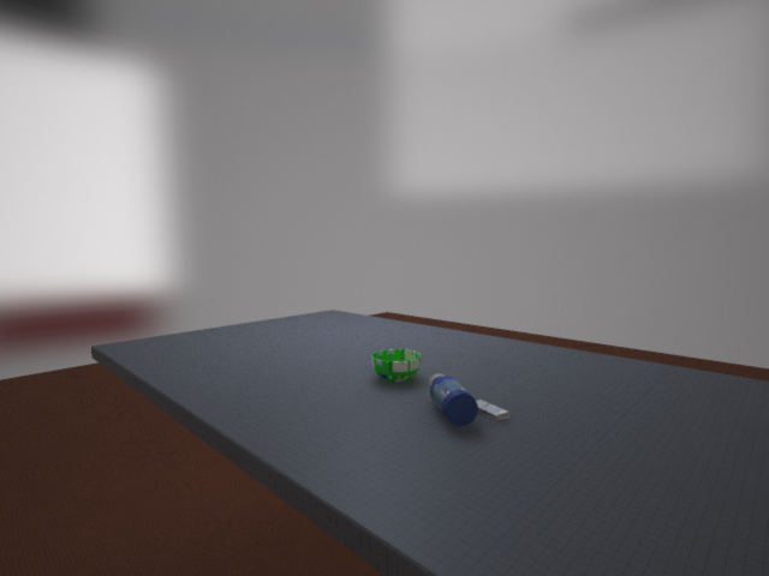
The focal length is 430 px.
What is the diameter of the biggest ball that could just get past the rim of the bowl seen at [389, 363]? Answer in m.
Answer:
0.082
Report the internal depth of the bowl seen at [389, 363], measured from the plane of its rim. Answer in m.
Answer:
0.035
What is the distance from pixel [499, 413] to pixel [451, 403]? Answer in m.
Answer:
0.074
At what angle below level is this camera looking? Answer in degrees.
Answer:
6
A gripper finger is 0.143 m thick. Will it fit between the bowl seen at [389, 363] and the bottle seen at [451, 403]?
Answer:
Nope
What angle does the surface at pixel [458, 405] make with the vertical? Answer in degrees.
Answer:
0
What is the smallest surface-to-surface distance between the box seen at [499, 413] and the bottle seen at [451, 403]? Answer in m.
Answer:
0.010
